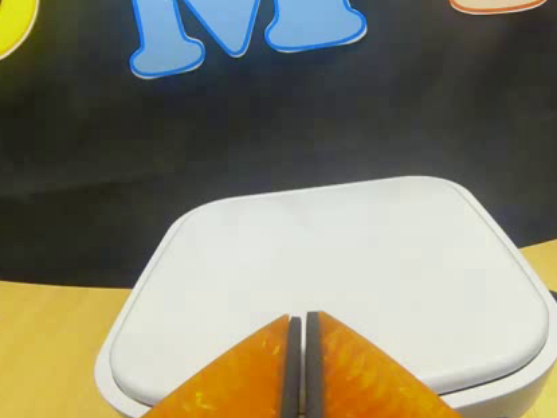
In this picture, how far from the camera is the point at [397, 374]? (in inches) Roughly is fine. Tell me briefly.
The camera is 4 in from the point at [397, 374].
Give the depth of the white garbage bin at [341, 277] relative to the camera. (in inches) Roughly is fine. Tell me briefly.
8 in.
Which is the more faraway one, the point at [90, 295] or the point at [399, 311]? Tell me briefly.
It's the point at [90, 295].
